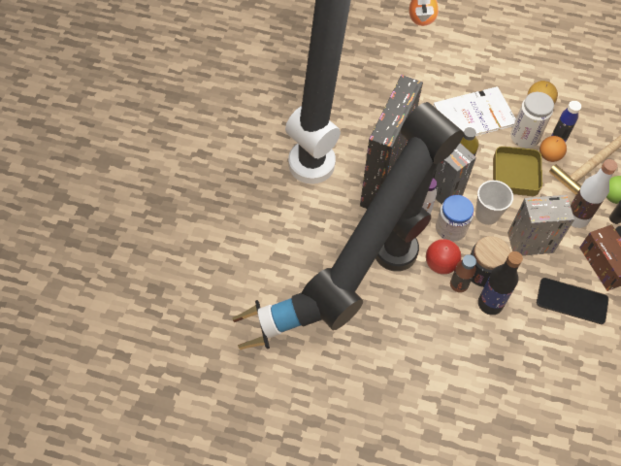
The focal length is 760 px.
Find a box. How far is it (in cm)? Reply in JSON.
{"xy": [388, 137], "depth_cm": 166.0}
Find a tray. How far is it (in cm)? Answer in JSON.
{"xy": [518, 170], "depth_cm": 195.9}
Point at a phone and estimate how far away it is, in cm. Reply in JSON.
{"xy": [572, 301], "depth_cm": 177.6}
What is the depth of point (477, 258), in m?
1.722
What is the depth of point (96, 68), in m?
2.107
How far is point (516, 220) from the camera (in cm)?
179.7
